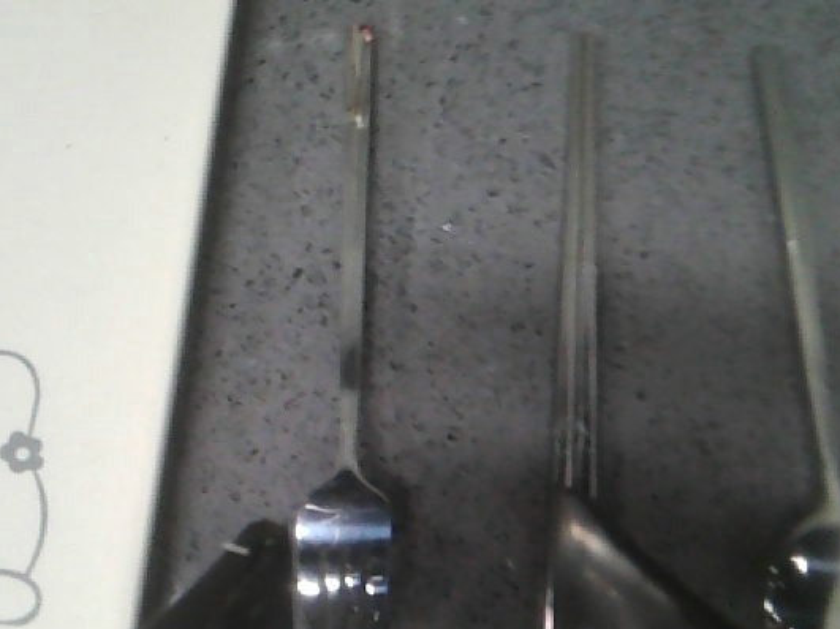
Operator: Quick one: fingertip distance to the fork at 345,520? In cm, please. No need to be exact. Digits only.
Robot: 8
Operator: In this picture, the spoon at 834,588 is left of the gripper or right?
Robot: right
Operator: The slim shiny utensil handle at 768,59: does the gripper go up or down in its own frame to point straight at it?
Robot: up
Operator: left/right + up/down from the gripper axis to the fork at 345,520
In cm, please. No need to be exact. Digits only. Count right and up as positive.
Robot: (-2, -4)
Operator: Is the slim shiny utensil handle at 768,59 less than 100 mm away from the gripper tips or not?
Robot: no
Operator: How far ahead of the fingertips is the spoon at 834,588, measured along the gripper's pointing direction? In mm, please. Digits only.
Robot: 80
